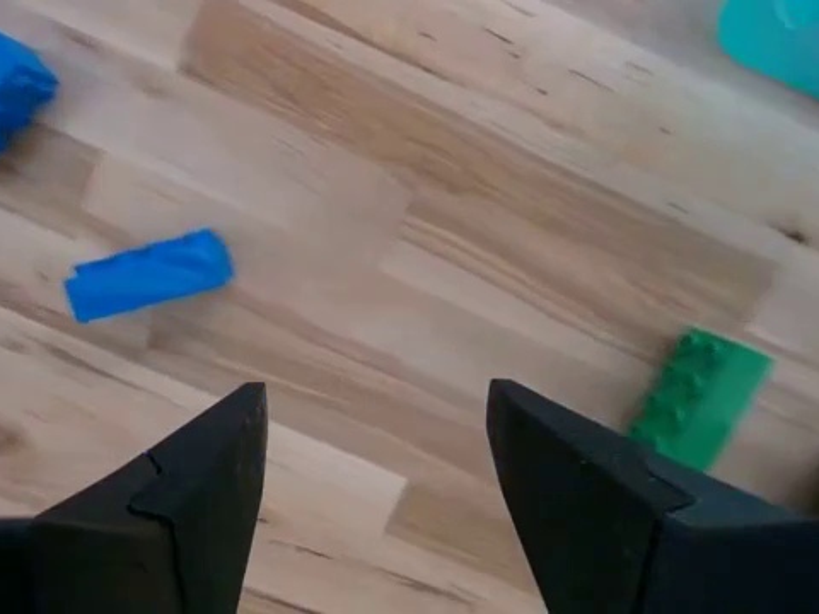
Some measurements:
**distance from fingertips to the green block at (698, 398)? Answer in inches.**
approximately 7.5 inches

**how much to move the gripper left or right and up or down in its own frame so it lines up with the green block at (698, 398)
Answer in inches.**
5.7 inches to the right / 2.4 inches down

